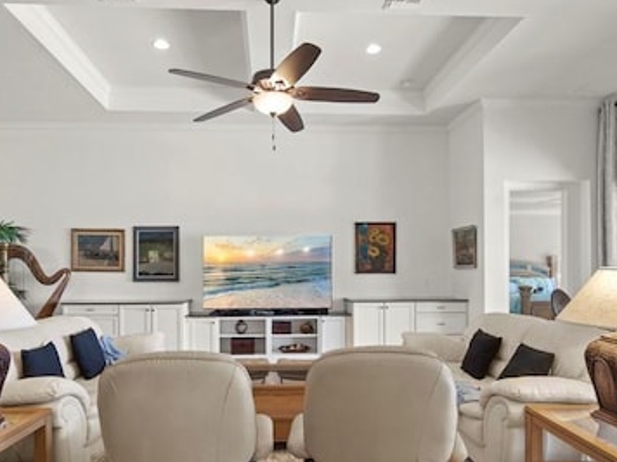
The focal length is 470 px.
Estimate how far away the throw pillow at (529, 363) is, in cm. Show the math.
Opposite edges: (497, 379), (555, 355)
Actual size: about 41.0 cm
Apparent size = sqrt((555 - 497)^2 + (379 - 355)^2) = 63 px
Distance = focal length * actual size / apparent size = 470 * 41.0 / 63 = 305.9 cm
